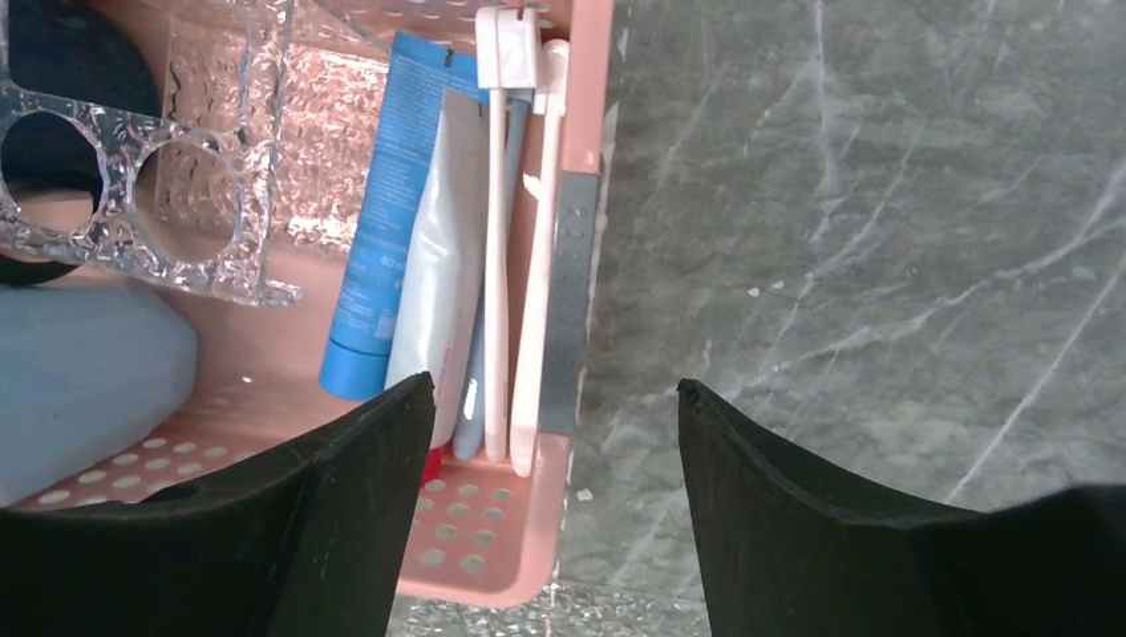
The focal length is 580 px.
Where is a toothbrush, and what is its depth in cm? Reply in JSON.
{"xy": [549, 105], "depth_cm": 21.1}
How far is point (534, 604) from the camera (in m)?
0.28
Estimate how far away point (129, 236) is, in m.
0.18
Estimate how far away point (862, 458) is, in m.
0.26
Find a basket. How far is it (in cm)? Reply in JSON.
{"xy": [478, 560], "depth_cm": 20.8}
